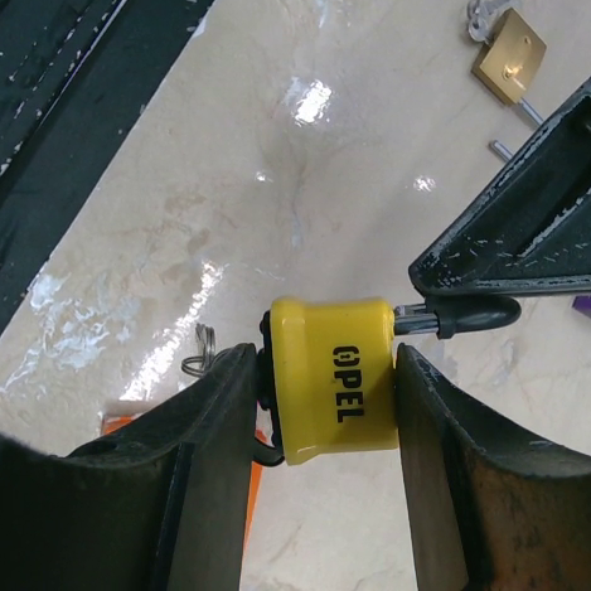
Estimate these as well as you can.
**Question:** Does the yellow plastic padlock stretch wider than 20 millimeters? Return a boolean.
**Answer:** True

